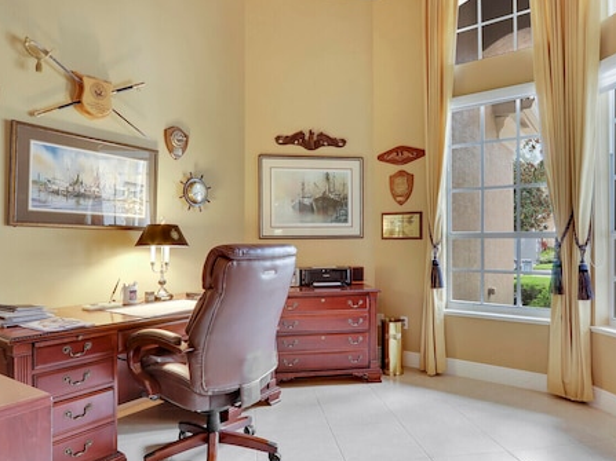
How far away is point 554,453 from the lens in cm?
253

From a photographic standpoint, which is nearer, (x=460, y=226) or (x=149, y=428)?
(x=149, y=428)

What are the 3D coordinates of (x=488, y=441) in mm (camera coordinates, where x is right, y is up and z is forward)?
(1104, -1289, 2674)

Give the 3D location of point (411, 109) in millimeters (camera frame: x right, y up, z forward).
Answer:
(994, 1170, 4133)

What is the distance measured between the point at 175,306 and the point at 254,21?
284 cm

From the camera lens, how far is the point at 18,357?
6.32ft

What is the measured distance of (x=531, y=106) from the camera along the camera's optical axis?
3.72 metres

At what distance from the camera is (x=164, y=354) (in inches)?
94.8

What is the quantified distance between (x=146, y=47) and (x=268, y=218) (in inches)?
69.4

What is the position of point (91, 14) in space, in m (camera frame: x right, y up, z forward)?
(-1.46, 1.47, 2.87)

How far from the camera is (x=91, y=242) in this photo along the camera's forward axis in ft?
9.48

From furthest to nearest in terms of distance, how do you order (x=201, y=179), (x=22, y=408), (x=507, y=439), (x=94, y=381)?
(x=201, y=179), (x=507, y=439), (x=94, y=381), (x=22, y=408)

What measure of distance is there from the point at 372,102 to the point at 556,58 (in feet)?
5.30

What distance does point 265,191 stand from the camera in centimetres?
410

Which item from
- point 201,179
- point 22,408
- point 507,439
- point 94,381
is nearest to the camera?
point 22,408

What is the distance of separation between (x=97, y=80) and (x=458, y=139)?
3.10 metres

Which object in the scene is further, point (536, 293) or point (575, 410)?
point (536, 293)

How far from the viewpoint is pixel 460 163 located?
4085mm

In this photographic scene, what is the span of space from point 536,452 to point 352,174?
2677 millimetres

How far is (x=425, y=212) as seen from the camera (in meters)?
4.05

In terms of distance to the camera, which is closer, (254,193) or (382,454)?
(382,454)

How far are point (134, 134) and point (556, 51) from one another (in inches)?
129

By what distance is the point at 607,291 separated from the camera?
3.26m
